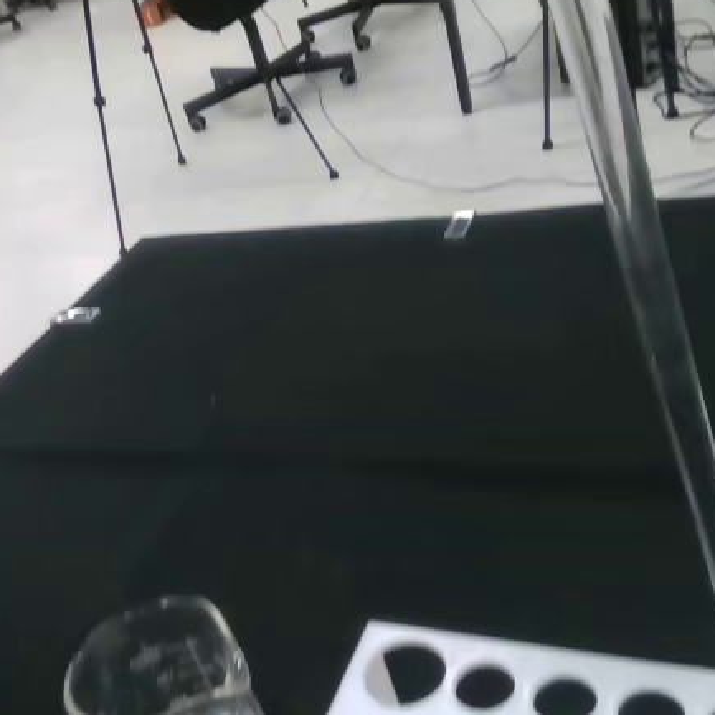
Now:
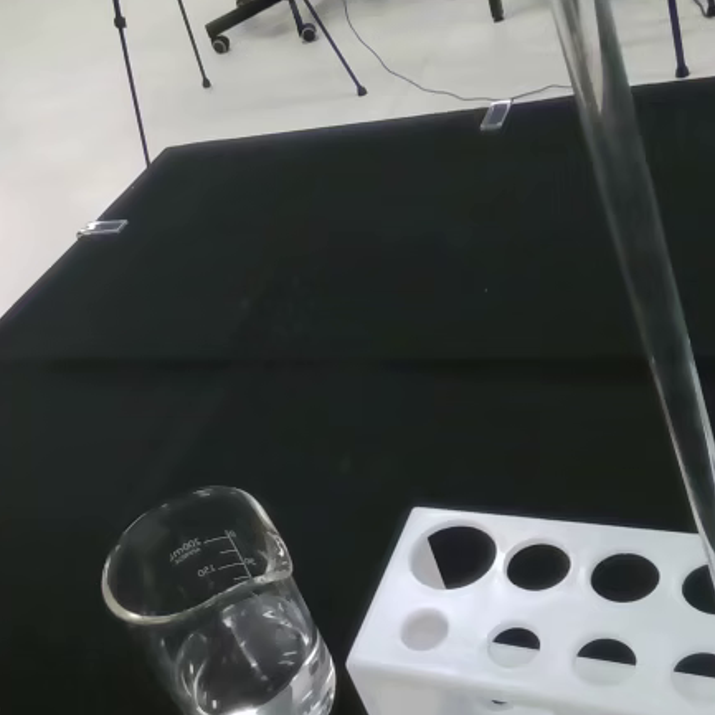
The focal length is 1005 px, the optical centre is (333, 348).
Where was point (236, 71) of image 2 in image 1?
[212, 150]
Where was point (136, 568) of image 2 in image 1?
[95, 674]
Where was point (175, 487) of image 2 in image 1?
[137, 586]
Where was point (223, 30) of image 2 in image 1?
[200, 110]
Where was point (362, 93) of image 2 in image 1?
[334, 176]
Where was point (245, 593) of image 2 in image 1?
[204, 704]
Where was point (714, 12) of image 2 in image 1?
[673, 114]
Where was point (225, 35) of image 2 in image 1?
[202, 115]
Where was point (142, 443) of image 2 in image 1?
[106, 538]
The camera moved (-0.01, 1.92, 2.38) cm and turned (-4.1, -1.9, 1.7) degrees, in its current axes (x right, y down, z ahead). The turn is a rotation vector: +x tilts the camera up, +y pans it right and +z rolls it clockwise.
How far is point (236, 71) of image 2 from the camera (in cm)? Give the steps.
In image 1: (212, 150)
Lens distortion: small
Corrected for the turn = (212, 150) rotated by (4.1, 1.9, -1.7) degrees = (237, 78)
Parallax in y = 78 − 71 = 7 px, too small to triangulate
Depth ≈ 336.6 cm
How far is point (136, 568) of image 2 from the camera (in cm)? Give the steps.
In image 1: (95, 674)
Lens distortion: small
Corrected for the turn = (95, 674) rotated by (4.1, 1.9, -1.7) degrees = (143, 600)
Parallax in y = 600 − 568 = 32 px
Pixels from centre = 600 − 348 = 252 px
Depth = (focal length × move down − pixels from centre × move ahead) ÷ parallax = (1005 × 1.92 − 252 × 2.38) ÷ 32 = (1929.6 − 599.76) ÷ 32 = 1329.84 ÷ 32 = 41.6 cm
